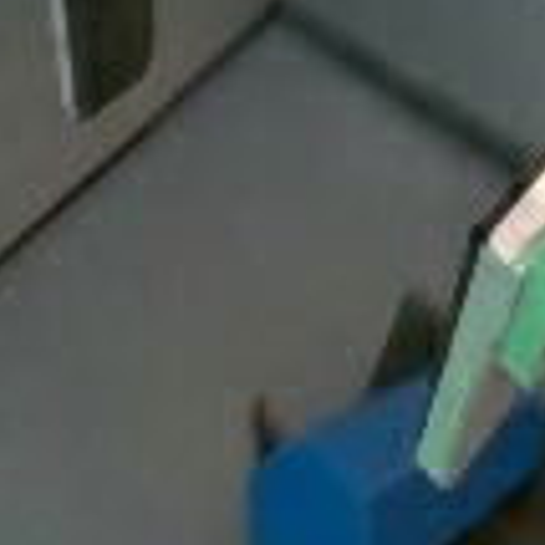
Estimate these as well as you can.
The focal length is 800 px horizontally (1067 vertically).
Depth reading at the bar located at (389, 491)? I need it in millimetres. approx. 240 mm
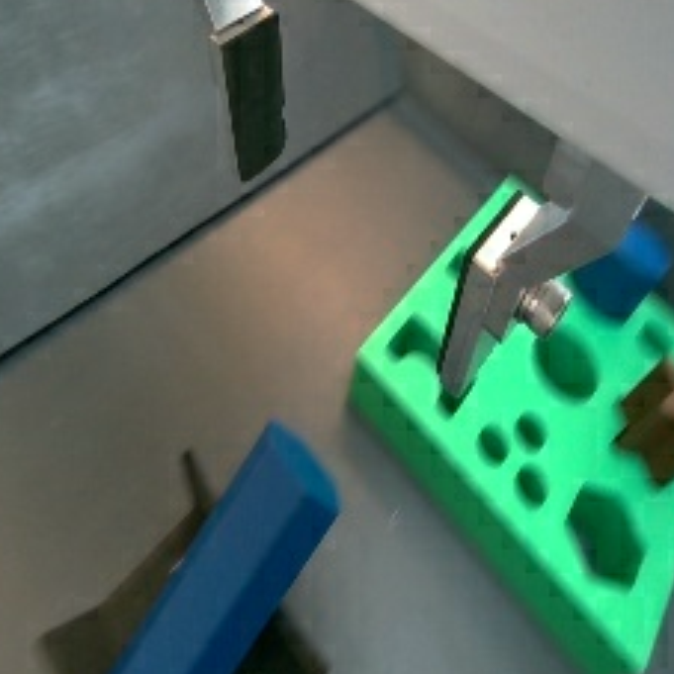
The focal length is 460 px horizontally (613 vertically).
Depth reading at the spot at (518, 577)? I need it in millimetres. approx. 322 mm
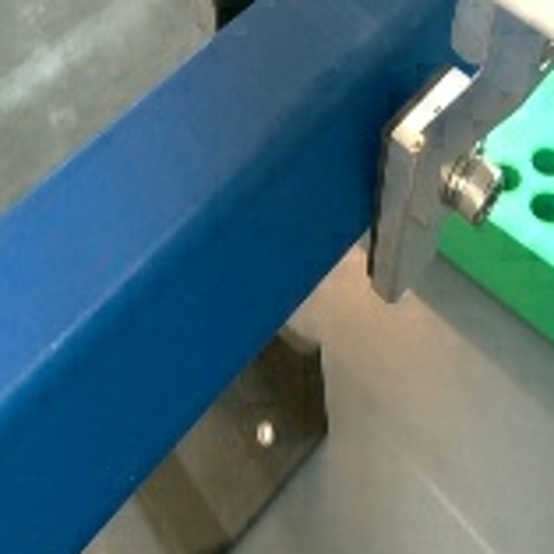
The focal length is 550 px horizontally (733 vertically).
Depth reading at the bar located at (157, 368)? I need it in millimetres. approx. 101 mm
